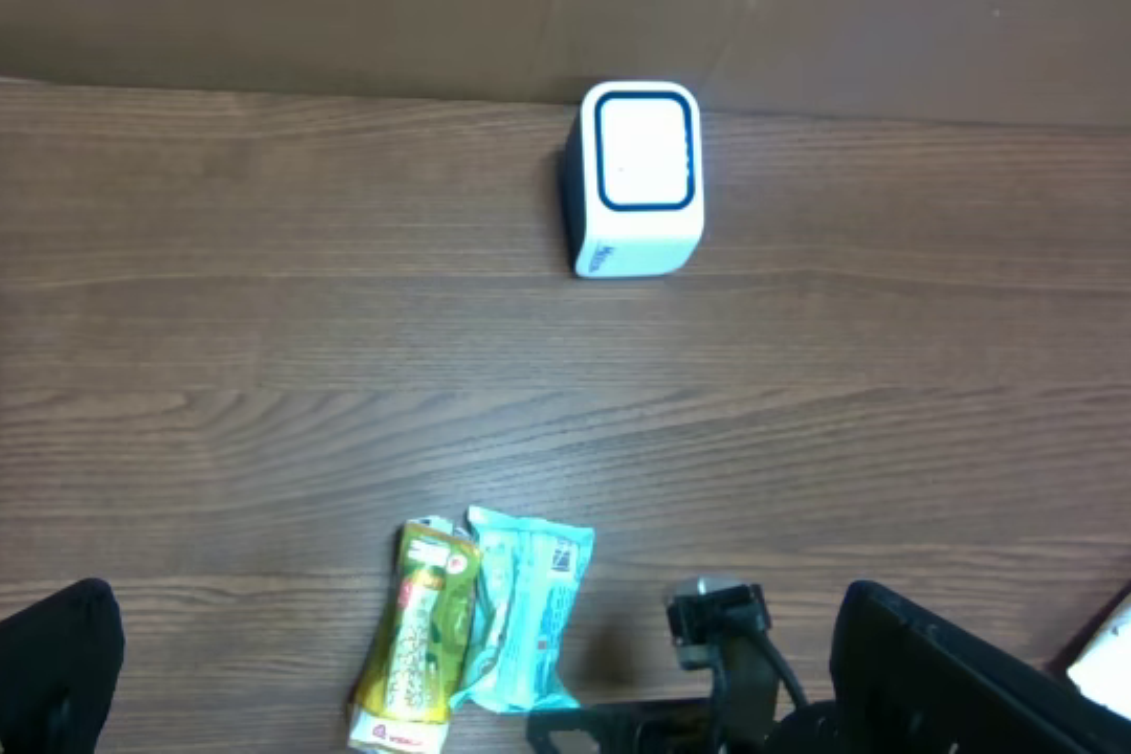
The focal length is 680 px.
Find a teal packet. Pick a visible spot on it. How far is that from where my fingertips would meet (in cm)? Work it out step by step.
Where the fingertips would meet: at (460, 619), depth ≈ 9.5 cm
Teal packet: at (535, 551), depth ≈ 44.6 cm
Ahead = object depth - fingertip depth = 44.6 - 9.5 = 35.1 cm
Right of the fingertips ≈ 4.5 cm
Down from the fingertips ≈ 7.9 cm
Total distance = sqrt(ahead^2 + right^2 + down^2) = sqrt(35.1^2 + 4.5^2 + 7.9^2) = 36.3 cm
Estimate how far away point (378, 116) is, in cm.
55.5
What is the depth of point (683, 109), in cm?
48.4
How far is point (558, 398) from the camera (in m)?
0.500
